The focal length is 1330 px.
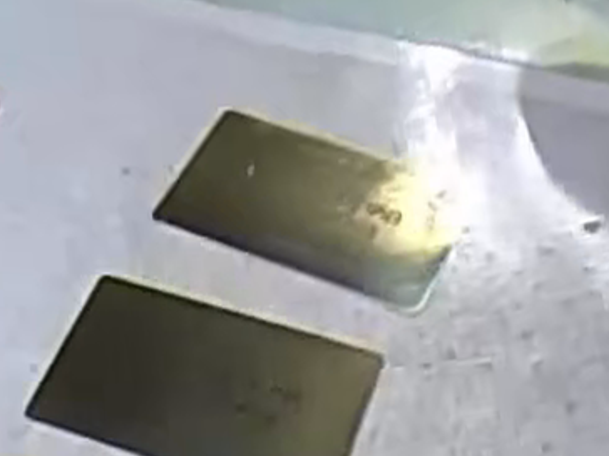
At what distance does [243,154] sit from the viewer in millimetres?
419

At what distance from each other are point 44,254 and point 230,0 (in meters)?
0.13

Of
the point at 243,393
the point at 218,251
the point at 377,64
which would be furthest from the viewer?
the point at 377,64

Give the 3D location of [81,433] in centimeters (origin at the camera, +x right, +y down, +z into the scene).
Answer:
(-5.9, 5.5, 34.9)

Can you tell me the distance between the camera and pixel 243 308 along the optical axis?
380mm

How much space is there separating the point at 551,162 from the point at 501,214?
0.03 m

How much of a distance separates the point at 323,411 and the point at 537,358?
0.199 feet

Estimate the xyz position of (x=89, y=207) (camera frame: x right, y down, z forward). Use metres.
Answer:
(-0.067, -0.006, 0.407)

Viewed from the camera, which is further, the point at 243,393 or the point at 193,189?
the point at 193,189

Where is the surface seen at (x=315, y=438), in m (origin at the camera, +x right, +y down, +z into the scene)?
(0.002, 0.054, 0.350)

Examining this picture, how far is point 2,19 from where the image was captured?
1.526 ft

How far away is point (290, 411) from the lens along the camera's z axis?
35.5 centimetres

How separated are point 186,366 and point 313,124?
0.10 m

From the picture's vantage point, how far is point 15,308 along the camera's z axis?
377mm

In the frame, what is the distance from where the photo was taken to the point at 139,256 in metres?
0.39

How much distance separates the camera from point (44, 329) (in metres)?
0.37

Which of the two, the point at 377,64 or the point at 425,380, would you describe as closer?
the point at 425,380

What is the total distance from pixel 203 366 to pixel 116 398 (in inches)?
1.00

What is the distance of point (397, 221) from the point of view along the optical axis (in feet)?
1.32

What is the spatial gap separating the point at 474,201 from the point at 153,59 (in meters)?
0.12

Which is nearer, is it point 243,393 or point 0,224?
point 243,393

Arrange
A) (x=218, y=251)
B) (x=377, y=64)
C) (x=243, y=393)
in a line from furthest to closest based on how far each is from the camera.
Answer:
(x=377, y=64)
(x=218, y=251)
(x=243, y=393)

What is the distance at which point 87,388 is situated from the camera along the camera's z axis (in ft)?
1.18
